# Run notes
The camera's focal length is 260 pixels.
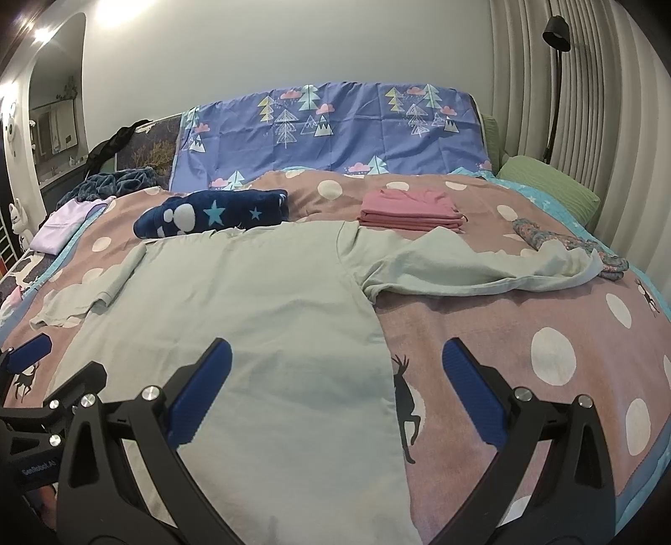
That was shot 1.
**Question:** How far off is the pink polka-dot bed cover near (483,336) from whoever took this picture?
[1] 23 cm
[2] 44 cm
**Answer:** 1

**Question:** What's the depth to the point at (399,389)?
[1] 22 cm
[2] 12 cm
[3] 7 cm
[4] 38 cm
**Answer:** 1

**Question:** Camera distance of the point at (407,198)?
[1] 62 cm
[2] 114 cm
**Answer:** 1

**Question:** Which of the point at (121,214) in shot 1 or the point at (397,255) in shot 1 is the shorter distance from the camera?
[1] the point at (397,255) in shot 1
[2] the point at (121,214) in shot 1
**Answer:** 1

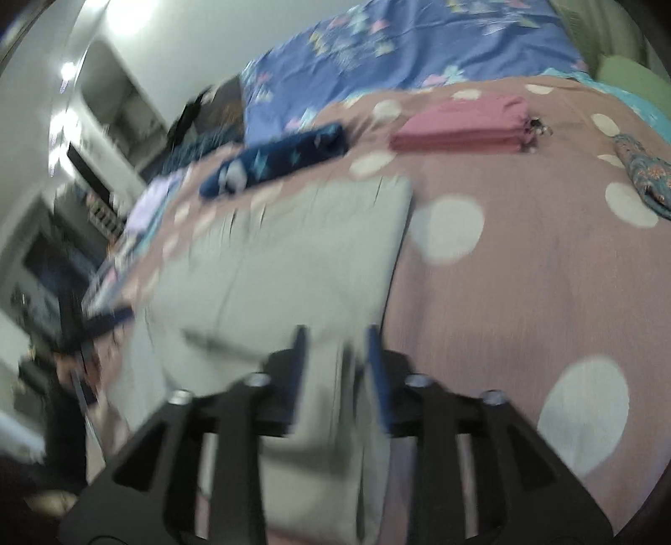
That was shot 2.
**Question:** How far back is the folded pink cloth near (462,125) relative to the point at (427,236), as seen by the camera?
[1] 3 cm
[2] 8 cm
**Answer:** 2

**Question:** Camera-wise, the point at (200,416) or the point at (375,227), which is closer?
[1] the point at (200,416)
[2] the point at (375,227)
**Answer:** 1

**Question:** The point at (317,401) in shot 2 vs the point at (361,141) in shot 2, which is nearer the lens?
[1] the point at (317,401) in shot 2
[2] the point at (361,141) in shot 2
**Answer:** 1

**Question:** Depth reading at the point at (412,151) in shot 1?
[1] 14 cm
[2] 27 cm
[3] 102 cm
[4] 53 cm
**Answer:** 3

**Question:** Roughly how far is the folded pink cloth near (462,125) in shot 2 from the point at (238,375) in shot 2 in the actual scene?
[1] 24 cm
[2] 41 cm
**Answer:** 2

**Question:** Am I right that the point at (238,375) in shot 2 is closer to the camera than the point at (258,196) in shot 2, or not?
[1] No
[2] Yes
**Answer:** 2

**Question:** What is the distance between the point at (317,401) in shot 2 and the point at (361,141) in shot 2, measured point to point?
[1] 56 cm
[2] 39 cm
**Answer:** 1

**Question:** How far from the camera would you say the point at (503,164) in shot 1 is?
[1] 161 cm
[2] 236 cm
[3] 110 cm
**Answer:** 3

